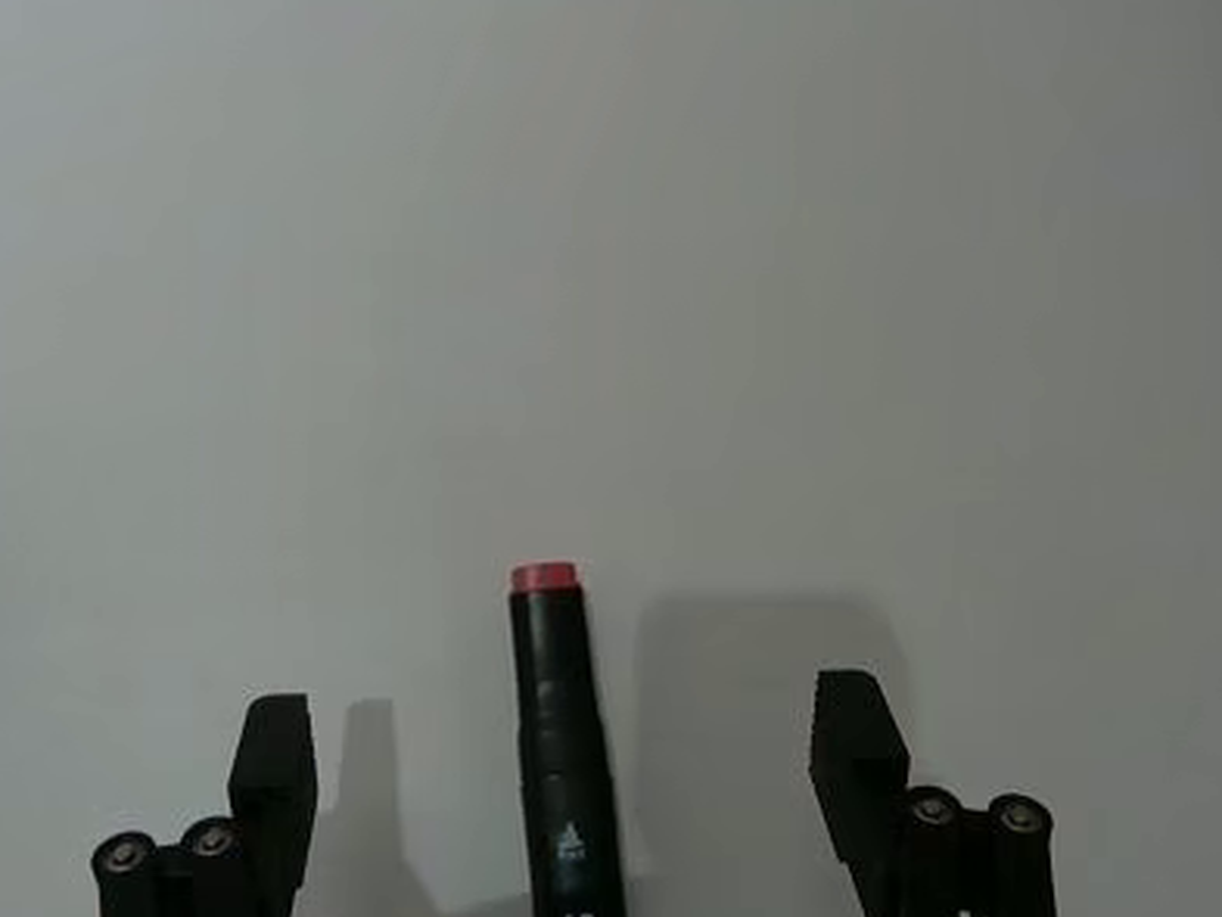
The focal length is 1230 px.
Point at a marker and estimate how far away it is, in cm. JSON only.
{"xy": [558, 769], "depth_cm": 21.7}
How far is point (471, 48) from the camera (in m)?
0.289
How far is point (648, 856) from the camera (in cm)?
22.7
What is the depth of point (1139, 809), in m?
0.235
